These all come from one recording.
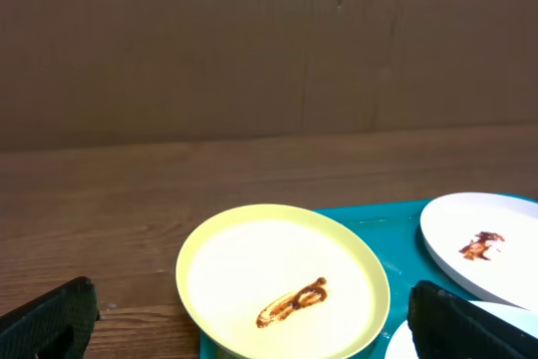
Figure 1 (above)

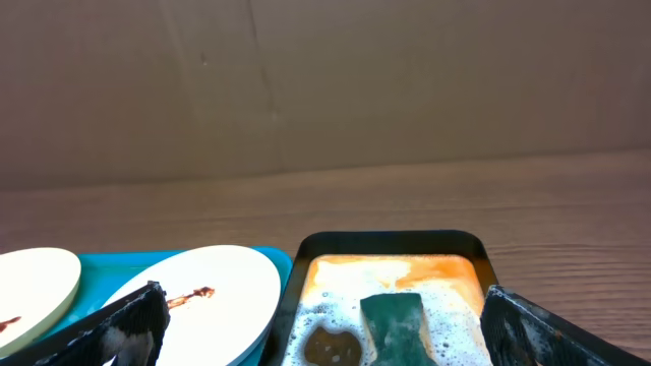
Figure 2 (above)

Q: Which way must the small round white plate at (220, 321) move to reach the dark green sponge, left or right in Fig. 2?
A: Right.
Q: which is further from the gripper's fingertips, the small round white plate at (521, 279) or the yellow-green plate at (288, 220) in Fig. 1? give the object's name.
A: The small round white plate.
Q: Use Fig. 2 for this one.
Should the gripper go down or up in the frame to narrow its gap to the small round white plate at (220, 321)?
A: Down.
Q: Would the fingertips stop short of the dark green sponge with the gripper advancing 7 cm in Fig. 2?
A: Yes.
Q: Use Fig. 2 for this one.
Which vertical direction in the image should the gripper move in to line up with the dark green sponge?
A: Down.
